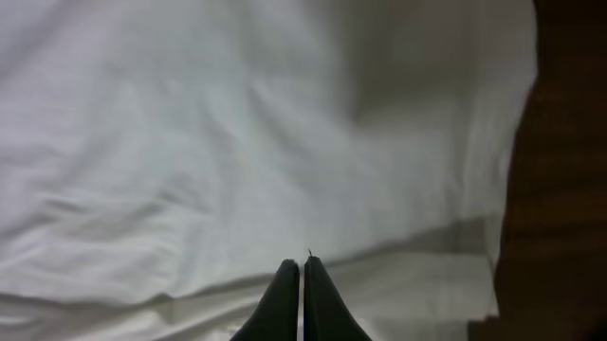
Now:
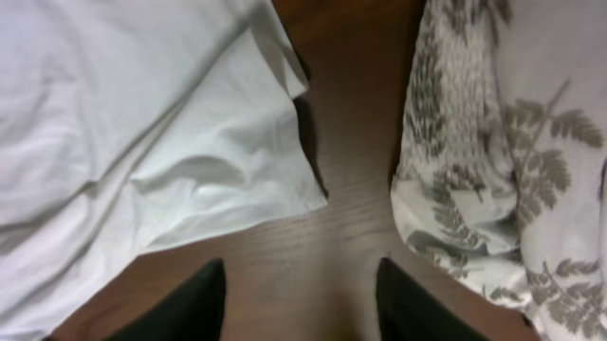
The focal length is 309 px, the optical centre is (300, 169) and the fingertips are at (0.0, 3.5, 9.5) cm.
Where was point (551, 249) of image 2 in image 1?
out of view
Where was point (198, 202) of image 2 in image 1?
out of view
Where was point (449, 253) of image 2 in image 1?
out of view
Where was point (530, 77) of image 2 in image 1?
out of view
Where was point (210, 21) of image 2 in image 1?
[417, 210]
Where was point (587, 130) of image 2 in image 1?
out of view
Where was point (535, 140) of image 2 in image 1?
out of view
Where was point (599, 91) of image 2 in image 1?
out of view
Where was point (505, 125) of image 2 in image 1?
out of view
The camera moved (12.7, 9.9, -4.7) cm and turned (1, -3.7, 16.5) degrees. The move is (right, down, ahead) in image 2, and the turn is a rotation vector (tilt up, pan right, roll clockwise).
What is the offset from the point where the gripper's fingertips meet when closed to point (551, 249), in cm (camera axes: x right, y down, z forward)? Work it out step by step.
In image 1: out of view, so can't triangulate
Depth ≈ 17.7 cm
Right of the camera ≈ 14.6 cm
Down from the camera ≈ 4.7 cm
From the fingertips = (right, down, depth) − fingertips = (14.6, 4.7, 17.7) − (0.0, 3.5, 9.5) = (14.6, 1.2, 8.2) cm
Between the fingers? no
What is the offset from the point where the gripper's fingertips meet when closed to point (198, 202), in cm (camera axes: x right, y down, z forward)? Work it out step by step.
In image 1: out of view, so can't triangulate
Depth ≈ 23.8 cm
Right of the camera = (x − centre x) × depth ÷ focal length = (198 − 300) × 23.8 ÷ 309 = -7.9 cm
Down from the camera = (y − centre y) × depth ÷ focal length = (202 − 169) × 23.8 ÷ 309 = 2.5 cm
From the fingertips = (right, down, depth) − fingertips = (-7.9, 2.5, 23.8) − (0.0, 3.5, 9.5) = (-7.9, -1.0, 14.3) cm
Between the fingers? no
